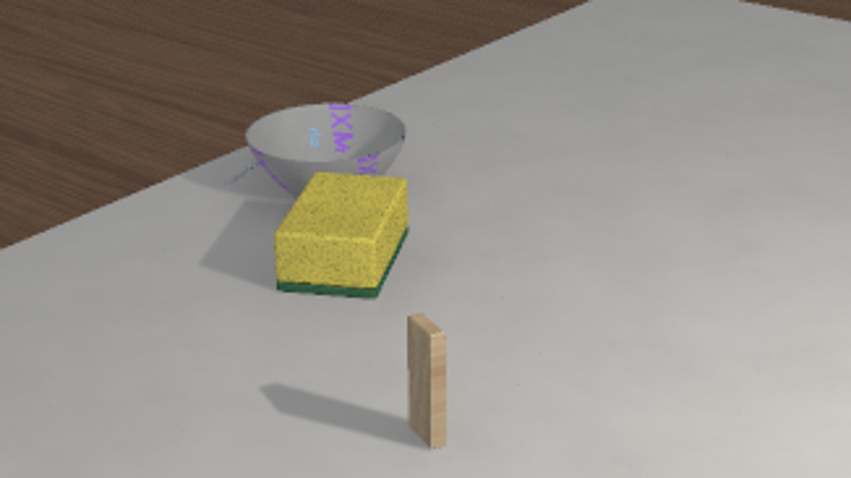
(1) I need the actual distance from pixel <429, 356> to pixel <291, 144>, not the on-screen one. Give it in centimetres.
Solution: 36.3
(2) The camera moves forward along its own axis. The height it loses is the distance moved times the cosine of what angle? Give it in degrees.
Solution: 65
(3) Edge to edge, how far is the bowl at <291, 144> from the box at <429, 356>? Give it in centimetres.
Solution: 24.8
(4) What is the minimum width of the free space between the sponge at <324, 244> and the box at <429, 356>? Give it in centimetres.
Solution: 13.4
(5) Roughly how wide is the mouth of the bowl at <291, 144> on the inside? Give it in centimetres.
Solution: 10.3
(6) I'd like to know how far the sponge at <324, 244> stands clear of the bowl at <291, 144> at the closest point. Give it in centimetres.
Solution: 0.9
